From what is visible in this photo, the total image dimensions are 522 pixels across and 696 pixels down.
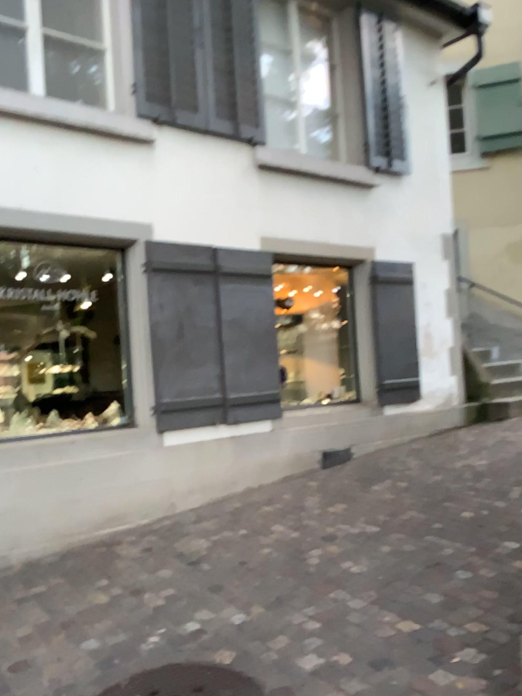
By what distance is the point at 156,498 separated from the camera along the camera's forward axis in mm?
4870

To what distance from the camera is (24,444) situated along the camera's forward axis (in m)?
4.31

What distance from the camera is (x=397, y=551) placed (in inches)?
151

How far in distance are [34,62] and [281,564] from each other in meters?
3.52

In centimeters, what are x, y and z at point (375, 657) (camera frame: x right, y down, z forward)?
(46, 125, 269)

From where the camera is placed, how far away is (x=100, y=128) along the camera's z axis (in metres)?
4.63

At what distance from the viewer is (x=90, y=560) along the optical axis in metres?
4.12

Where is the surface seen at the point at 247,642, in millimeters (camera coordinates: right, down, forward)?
(-60, 1300, 2938)

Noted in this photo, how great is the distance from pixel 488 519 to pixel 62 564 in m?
2.64

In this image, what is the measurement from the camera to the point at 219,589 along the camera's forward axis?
11.6ft

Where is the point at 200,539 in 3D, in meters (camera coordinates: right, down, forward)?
(-0.40, 1.25, 4.34)

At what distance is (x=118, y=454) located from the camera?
4.74 meters

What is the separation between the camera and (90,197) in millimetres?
4698

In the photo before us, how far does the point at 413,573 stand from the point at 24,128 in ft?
12.0

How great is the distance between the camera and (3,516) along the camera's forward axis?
165 inches

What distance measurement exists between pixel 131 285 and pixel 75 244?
490 mm
